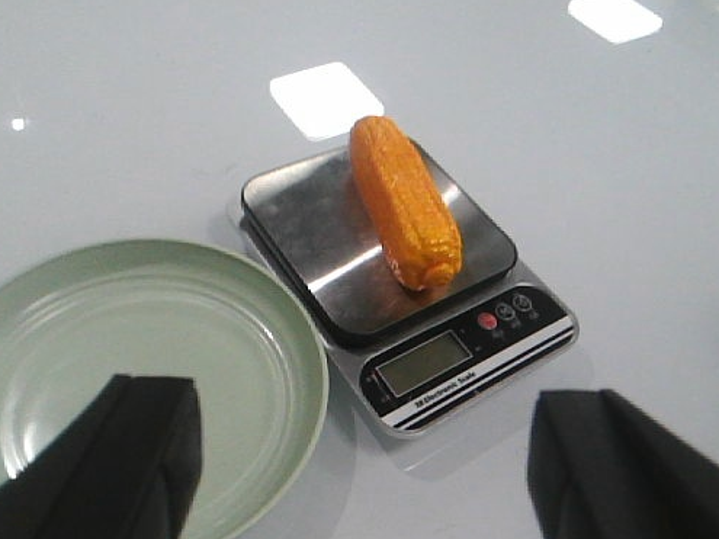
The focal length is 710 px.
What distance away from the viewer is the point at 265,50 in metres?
0.63

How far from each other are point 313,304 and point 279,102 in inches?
9.41

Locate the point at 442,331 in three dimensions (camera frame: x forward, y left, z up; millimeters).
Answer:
(410, -48, -36)

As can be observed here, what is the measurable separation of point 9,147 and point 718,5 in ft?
2.38

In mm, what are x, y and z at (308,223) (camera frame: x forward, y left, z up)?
(435, 31, 28)

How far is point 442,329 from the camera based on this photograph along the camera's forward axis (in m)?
0.41

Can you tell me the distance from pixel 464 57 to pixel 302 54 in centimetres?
14.9

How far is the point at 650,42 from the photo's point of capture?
0.71m

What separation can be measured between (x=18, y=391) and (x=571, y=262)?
1.160ft

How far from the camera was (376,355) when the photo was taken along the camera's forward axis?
1.293ft

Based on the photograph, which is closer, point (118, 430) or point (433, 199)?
point (118, 430)

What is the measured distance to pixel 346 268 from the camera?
416 millimetres

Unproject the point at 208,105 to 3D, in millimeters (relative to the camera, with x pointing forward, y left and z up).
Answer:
(568, 120, 130)

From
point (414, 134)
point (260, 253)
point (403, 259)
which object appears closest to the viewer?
point (403, 259)

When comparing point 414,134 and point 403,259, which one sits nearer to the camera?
point 403,259

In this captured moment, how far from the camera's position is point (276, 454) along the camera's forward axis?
362mm

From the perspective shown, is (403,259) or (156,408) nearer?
(156,408)

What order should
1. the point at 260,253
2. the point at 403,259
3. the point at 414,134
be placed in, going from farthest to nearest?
the point at 414,134, the point at 260,253, the point at 403,259

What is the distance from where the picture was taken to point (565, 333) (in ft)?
1.38

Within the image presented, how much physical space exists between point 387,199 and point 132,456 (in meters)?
0.33

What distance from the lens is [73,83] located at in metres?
0.57

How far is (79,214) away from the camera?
18.70 inches

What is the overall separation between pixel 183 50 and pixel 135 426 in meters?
0.57
